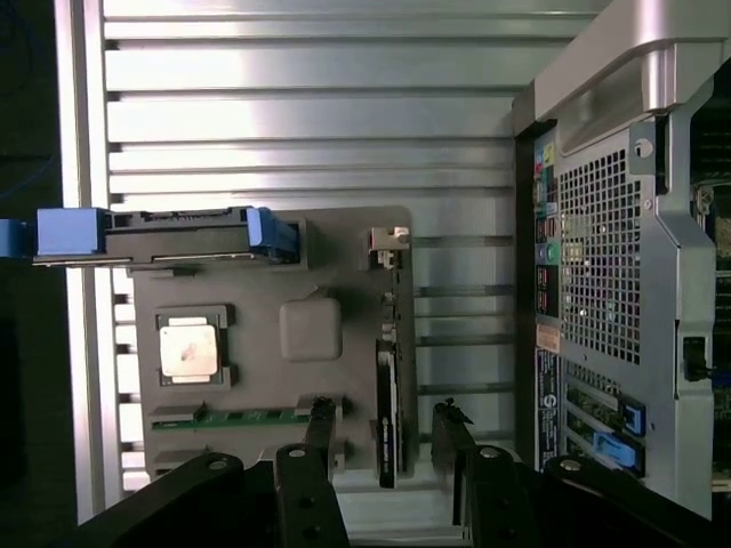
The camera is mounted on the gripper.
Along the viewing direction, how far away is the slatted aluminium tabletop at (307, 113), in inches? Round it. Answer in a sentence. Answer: From the viewpoint of this photo, the slatted aluminium tabletop at (307, 113) is 14 inches away.
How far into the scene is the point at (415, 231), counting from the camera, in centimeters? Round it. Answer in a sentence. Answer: The z-distance from the camera to the point at (415, 231) is 36 centimeters.
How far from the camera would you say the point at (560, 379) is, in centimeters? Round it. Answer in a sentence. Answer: The point at (560, 379) has a depth from the camera of 35 centimeters.
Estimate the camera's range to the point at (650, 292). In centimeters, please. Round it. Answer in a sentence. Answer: From the viewpoint of this photo, the point at (650, 292) is 21 centimeters away.
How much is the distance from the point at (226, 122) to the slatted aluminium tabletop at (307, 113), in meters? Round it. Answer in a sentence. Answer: A string stretched from the point at (226, 122) to the slatted aluminium tabletop at (307, 113) would measure 0.06 meters.
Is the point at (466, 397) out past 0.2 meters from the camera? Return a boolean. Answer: true
